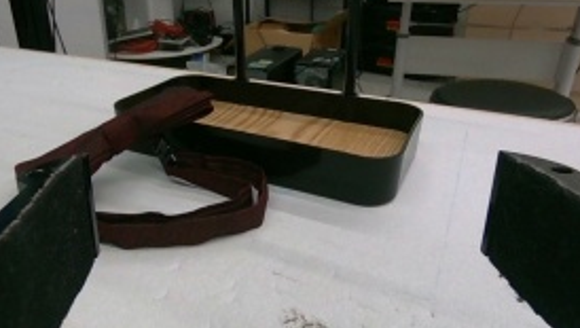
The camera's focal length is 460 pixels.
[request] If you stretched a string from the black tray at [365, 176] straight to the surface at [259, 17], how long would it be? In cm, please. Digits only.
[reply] 341.8
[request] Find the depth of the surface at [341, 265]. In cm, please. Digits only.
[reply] 21.0
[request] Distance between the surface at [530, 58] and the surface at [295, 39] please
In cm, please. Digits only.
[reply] 121.3
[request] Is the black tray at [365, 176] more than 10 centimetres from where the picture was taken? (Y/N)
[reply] Y
